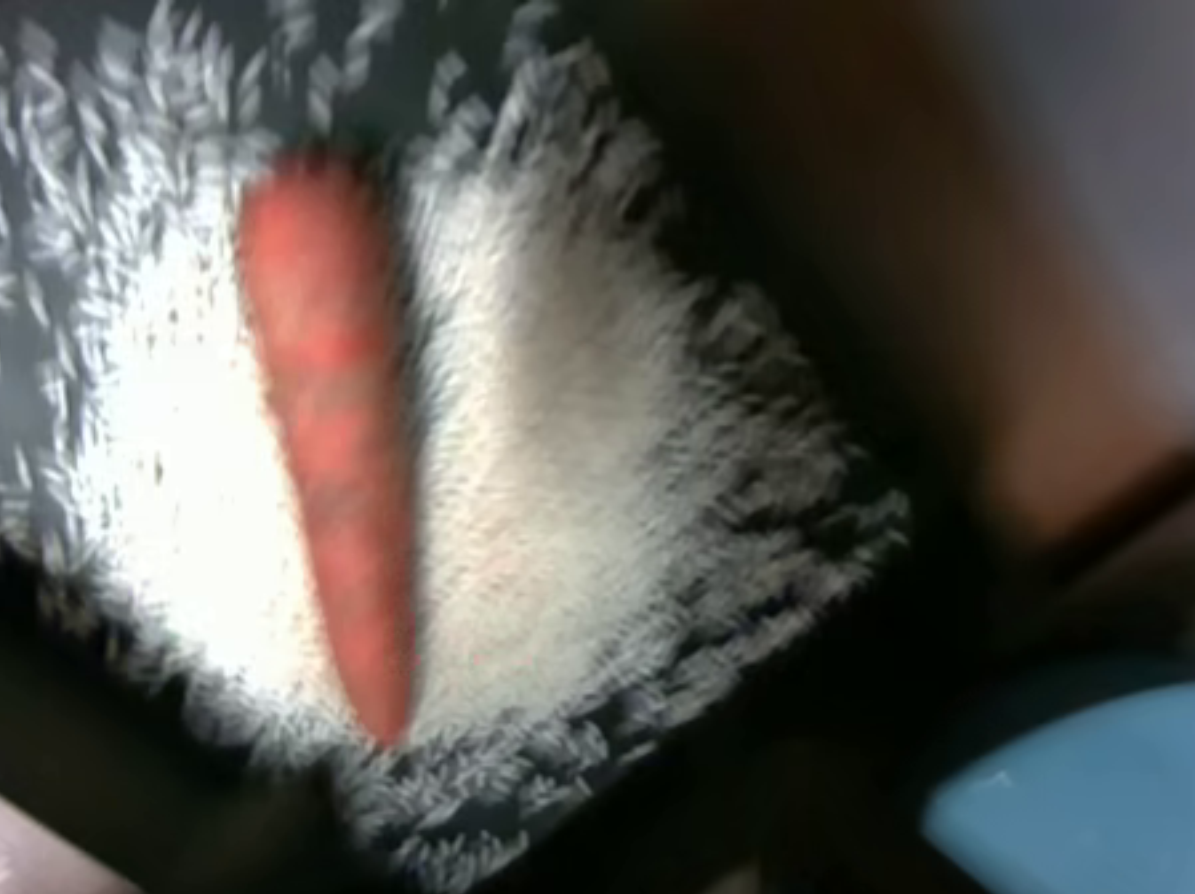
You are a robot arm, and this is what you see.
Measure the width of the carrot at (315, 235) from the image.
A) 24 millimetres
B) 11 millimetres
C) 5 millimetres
A) 24 millimetres
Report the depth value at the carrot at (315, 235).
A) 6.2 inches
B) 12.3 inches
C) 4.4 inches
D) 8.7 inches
A) 6.2 inches
